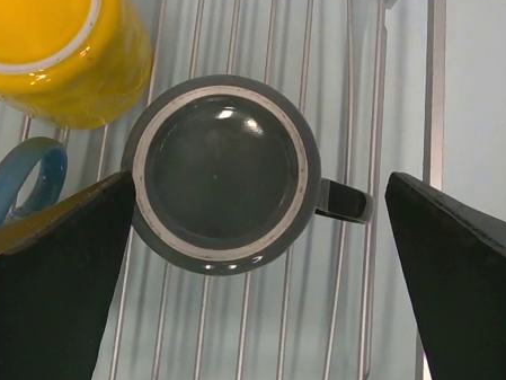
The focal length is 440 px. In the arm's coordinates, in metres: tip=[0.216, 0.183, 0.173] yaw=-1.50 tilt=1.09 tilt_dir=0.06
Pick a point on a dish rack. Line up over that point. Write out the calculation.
Dish rack: pixel (284, 329)
Spot straight below the gripper: (258, 188)
Offset right in the image ~ 0.018 m
Offset up in the image ~ -0.083 m
Image right, in the arm's axes = (cos(yaw), sin(yaw)) = (cos(-1.50), sin(-1.50)) = (0.071, -0.997)
Image up, in the arm's axes = (-sin(yaw), cos(yaw)) = (0.997, 0.071)
Move = offset right * image right + offset up * image up = 0.018 * (0.071, -0.997) + (-0.083) * (0.997, 0.071) = (-0.081, -0.024) m
New position = tip + move = (0.216, 0.183) + (-0.081, -0.024) = (0.135, 0.159) m
Distance to move = sqrt((-0.081)**2 + (-0.024)**2) = 0.084 m
Lined up to begin with (within 0.02 m)? 0.084 >= 0.02, so no
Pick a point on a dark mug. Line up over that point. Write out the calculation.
Dark mug: pixel (221, 157)
Spot straight below the gripper: (258, 188)
Offset right in the image ~ -0.015 m
Offset up in the image ~ 0.013 m
Image right, in the arm's axes = (cos(yaw), sin(yaw)) = (cos(-1.50), sin(-1.50)) = (0.071, -0.997)
Image up, in the arm's axes = (-sin(yaw), cos(yaw)) = (0.997, 0.071)
Move = offset right * image right + offset up * image up = -0.015 * (0.071, -0.997) + 0.013 * (0.997, 0.071) = (0.012, 0.016) m
New position = tip + move = (0.216, 0.183) + (0.012, 0.016) = (0.228, 0.199) m
Distance to move = sqrt(0.012**2 + 0.016**2) = 0.02000 m
Lined up to begin with (within 0.02 m)? 0.02000 >= 0.02, so no
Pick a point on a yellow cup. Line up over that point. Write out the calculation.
Yellow cup: pixel (30, 16)
Spot straight below the gripper: (258, 188)
Offset right in the image ~ -0.098 m
Offset up in the image ~ 0.073 m
Image right, in the arm's axes = (cos(yaw), sin(yaw)) = (cos(-1.50), sin(-1.50)) = (0.071, -0.997)
Image up, in the arm's axes = (-sin(yaw), cos(yaw)) = (0.997, 0.071)
Move = offset right * image right + offset up * image up = -0.098 * (0.071, -0.997) + 0.073 * (0.997, 0.071) = (0.066, 0.103) m
New position = tip + move = (0.216, 0.183) + (0.066, 0.103) = (0.282, 0.286) m
Distance to move = sqrt(0.066**2 + 0.103**2) = 0.122 m
Lined up to begin with (within 0.02 m)? 0.122 >= 0.02, so no
